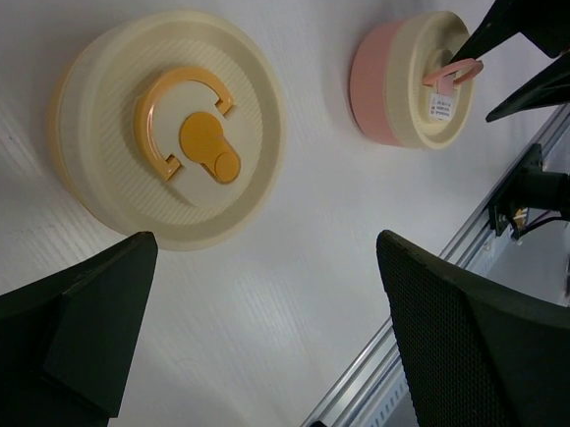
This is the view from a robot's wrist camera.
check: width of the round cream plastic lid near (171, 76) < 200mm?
Yes

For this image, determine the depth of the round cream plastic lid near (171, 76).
16.9cm

